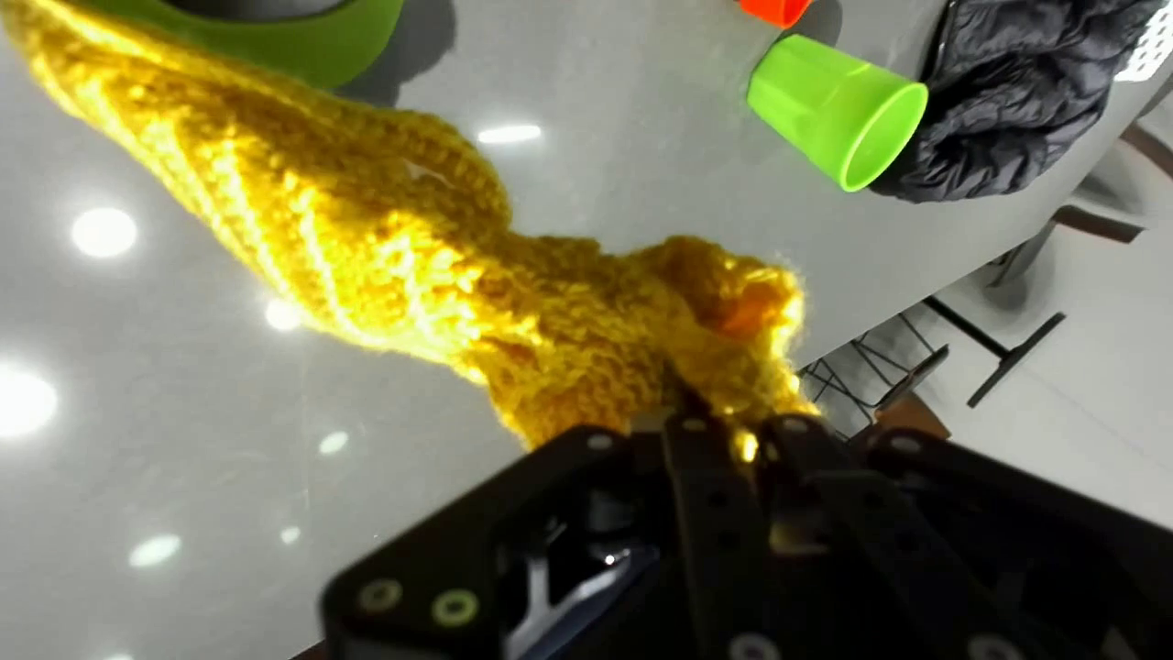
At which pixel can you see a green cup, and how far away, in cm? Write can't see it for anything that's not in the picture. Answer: (834, 110), 47.4 centimeters
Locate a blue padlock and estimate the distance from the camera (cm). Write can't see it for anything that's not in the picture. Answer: can't see it
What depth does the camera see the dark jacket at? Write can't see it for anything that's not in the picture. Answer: 72.7 centimeters
